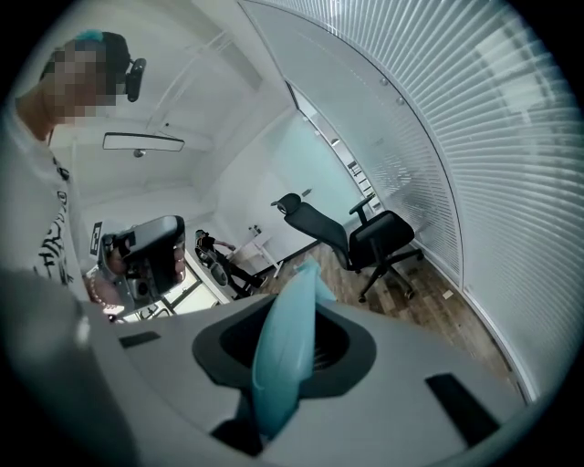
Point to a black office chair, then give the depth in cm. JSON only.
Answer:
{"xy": [366, 237], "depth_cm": 74.9}

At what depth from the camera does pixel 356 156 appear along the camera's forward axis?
131.1cm

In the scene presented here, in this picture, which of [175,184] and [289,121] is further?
[175,184]

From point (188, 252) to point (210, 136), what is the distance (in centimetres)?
275.1

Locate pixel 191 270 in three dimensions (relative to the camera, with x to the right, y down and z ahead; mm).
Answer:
(-2217, 942, 2585)

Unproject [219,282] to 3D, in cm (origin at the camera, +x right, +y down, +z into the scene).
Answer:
(-139.3, 105.4, 238.9)

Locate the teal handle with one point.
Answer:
(285,351)

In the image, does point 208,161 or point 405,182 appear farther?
point 208,161

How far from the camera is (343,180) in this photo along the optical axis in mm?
2354

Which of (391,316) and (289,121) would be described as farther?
(289,121)

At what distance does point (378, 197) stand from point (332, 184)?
1092mm

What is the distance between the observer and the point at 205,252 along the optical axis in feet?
7.500

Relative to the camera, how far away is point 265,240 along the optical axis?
2872 mm

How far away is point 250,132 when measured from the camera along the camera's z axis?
8.149 ft

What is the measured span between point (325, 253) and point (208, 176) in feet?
10.648

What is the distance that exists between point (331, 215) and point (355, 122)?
1882mm

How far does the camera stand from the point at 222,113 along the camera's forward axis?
233.5 centimetres

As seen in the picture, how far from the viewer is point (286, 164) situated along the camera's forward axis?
2.505m

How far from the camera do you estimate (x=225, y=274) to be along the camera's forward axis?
2345mm
